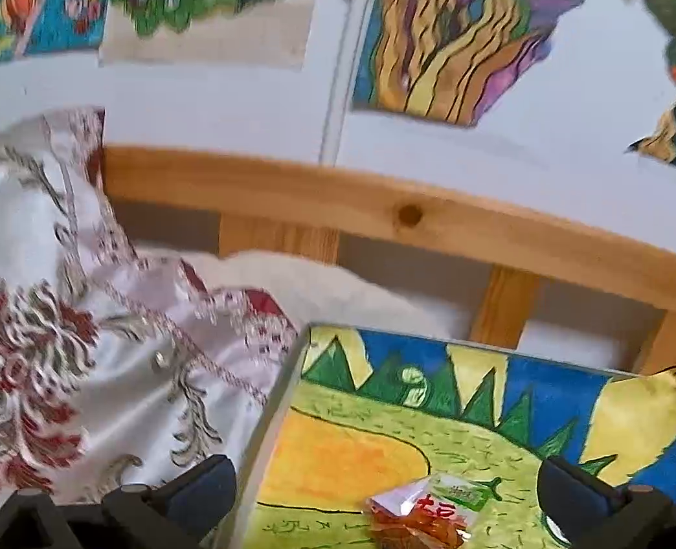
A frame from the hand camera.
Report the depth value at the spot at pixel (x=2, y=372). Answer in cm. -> 26.6
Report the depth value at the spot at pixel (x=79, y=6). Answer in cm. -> 47.2
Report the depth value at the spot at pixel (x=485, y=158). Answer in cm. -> 46.1
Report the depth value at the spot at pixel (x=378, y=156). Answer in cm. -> 48.1
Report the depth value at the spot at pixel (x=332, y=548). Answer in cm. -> 27.2
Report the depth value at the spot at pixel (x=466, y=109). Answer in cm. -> 44.9
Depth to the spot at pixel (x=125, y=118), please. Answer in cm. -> 51.1
